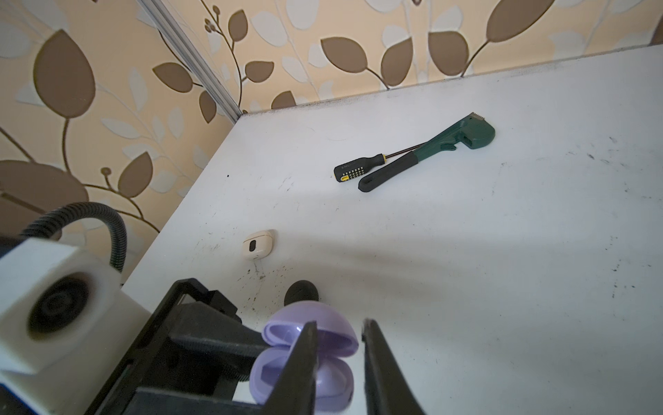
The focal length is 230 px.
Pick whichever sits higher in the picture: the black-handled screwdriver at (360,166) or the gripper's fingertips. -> The black-handled screwdriver at (360,166)
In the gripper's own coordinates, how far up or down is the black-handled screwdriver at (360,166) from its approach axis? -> Down by 45 mm
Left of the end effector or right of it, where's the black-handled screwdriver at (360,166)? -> Right
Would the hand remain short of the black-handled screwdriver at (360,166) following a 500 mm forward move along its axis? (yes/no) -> No
